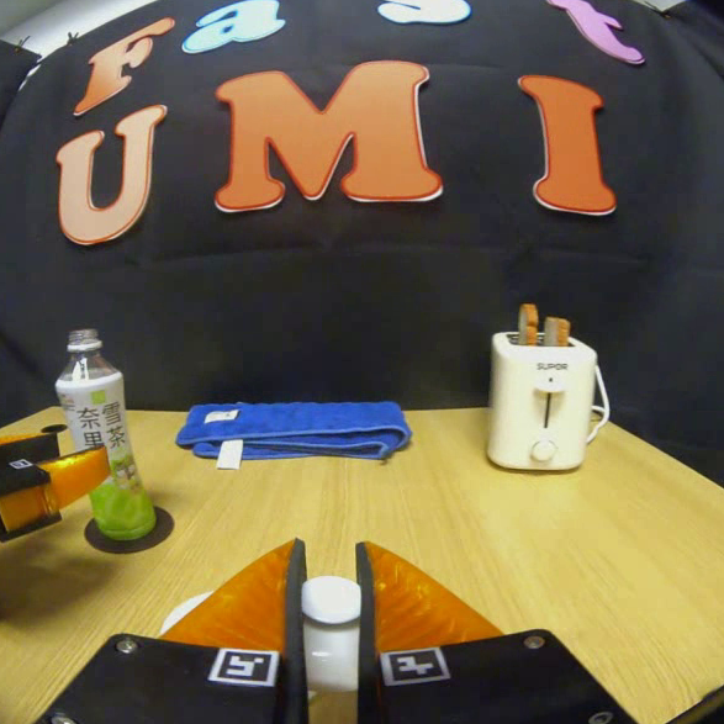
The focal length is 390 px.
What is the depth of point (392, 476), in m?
0.459
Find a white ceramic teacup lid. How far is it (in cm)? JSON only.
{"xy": [329, 593], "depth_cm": 10.9}
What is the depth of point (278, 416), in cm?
62.4
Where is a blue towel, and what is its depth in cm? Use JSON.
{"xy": [297, 427], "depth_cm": 56.3}
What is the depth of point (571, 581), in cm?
21.9
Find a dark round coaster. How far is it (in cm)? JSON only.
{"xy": [154, 538], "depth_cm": 32.1}
